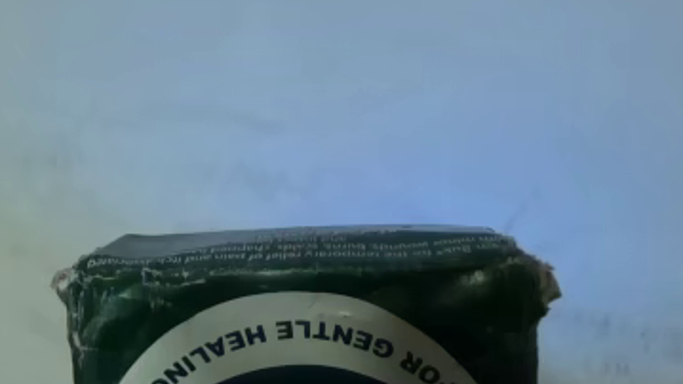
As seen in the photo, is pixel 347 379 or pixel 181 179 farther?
pixel 181 179

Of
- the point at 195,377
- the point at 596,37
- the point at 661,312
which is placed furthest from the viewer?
the point at 661,312

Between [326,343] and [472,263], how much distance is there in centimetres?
2.0

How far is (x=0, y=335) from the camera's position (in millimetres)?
233

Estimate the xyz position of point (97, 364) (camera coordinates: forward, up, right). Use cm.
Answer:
(7.3, -2.1, -3.0)

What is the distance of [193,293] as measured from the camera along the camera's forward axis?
2.84 inches

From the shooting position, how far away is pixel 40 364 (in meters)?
0.236

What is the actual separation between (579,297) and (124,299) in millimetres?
136

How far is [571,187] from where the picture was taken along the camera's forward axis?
0.160 metres

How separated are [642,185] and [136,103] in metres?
0.136

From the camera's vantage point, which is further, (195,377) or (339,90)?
(339,90)

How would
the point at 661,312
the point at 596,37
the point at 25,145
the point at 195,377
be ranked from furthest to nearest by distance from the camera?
the point at 25,145
the point at 661,312
the point at 596,37
the point at 195,377

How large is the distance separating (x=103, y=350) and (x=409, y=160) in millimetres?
108

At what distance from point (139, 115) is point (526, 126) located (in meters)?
0.106

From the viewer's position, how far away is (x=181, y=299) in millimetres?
72

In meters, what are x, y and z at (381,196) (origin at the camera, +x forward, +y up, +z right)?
(0.172, -0.002, 0.011)

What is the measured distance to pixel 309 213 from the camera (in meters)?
0.178

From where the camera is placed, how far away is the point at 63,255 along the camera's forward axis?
8.11 inches

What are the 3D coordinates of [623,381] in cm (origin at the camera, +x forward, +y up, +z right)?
(18.2, -5.6, 8.2)

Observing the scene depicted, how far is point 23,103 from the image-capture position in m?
0.185

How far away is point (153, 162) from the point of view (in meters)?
0.183

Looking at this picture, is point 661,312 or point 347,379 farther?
point 661,312

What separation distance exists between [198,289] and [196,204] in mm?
117
